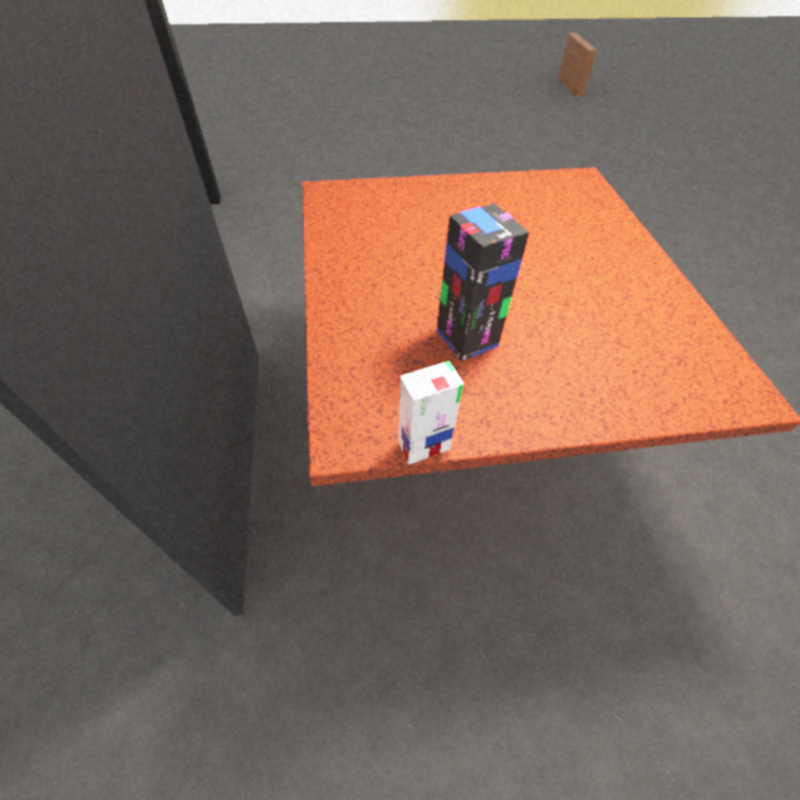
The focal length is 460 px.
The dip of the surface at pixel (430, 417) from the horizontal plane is 90°.
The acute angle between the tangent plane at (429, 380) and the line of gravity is 90°.
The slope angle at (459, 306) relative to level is 90°.
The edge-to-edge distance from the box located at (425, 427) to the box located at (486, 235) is 14.3 centimeters.
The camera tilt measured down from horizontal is 52°.
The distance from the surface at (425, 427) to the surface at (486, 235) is 26.9 centimeters.
